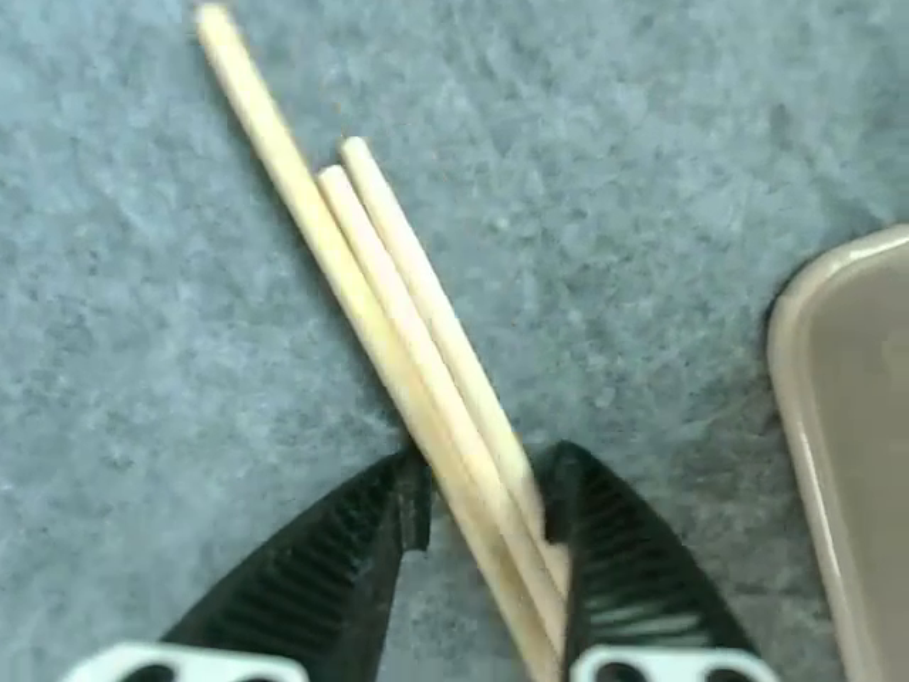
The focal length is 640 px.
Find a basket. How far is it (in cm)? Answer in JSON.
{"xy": [851, 426], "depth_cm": 11.6}
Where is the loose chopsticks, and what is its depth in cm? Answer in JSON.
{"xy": [398, 311], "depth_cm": 10.9}
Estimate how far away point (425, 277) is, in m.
0.110
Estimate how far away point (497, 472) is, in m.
0.118
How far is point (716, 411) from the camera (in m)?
0.124
